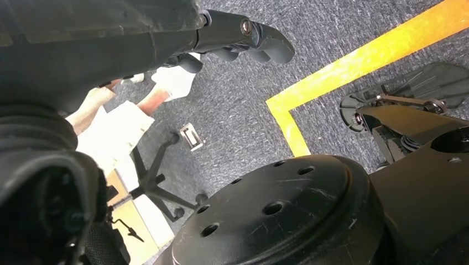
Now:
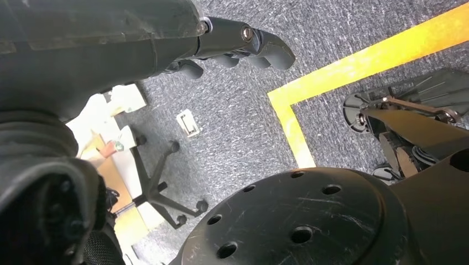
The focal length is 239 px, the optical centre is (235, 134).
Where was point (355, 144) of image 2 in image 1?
[355, 144]
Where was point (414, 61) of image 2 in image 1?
[404, 58]
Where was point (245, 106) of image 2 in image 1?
[245, 116]
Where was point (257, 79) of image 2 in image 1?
[254, 88]
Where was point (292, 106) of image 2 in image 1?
[291, 111]
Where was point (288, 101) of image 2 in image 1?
[287, 107]
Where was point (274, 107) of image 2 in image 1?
[273, 114]
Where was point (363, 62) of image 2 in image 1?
[355, 63]
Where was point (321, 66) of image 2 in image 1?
[315, 70]
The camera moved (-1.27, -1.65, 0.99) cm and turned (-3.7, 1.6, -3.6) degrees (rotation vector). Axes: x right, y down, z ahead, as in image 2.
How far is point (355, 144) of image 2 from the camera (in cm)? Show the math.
In image 1: (355, 144)
Lens distortion: small
Corrected for the turn = (355, 144) rotated by (3.7, -1.6, 3.6) degrees = (346, 136)
Disparity in x = 346 − 355 = -9 px, too small to triangulate
Depth ≈ 48.8 cm
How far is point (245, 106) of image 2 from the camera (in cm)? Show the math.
In image 1: (245, 116)
Lens distortion: small
Corrected for the turn = (245, 116) rotated by (3.7, -1.6, 3.6) degrees = (240, 101)
Disparity in x = 240 − 245 = -5 px, too small to triangulate
Depth ≈ 59.2 cm
